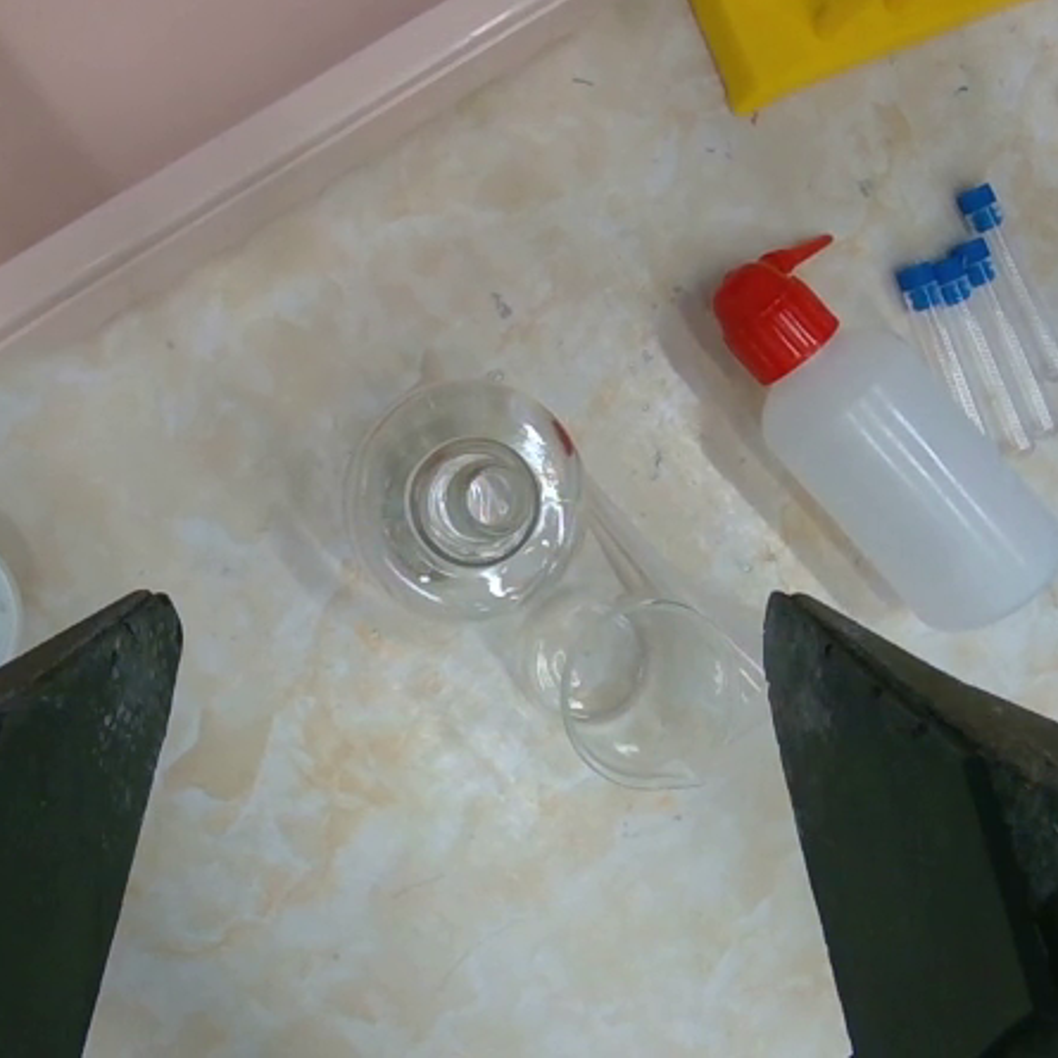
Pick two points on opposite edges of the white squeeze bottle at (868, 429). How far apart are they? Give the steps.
True size: about 15.1 cm
Edge pixels: (740, 269), (1014, 610)
Apparent size = sqrt((1014 - 740)^2 + (610 - 269)^2) = 437 px
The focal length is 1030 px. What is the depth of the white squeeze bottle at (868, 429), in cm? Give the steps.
Depth = focal length * true size / apparent size = 1030 * 15.1 / 437 = 35.6 cm
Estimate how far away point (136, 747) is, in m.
0.132
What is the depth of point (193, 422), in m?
0.358
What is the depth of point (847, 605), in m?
0.395
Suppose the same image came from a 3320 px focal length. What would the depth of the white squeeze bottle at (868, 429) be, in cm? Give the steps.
Depth = focal length * true size / apparent size = 3320 * 15.1 / 437 = 114.7 cm
